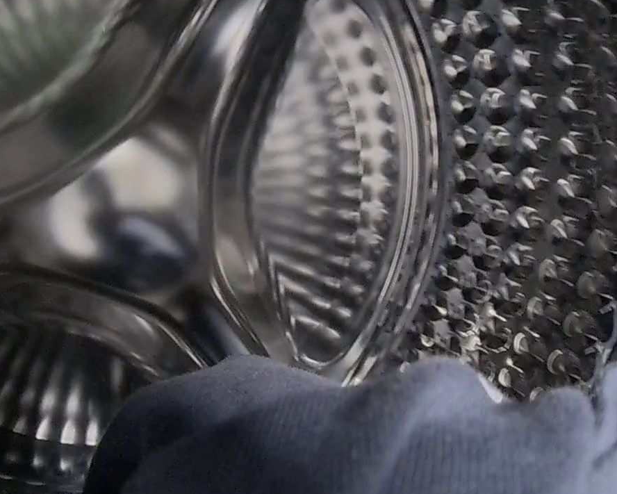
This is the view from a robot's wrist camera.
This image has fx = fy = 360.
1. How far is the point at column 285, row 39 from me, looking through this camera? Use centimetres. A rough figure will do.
22 centimetres
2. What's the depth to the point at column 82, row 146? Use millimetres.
154 millimetres
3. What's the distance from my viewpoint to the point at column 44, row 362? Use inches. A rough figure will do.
7 inches
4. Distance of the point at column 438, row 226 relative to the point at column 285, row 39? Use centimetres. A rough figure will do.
19 centimetres
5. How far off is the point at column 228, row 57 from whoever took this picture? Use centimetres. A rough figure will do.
19 centimetres
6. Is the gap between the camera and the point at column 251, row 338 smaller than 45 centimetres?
yes
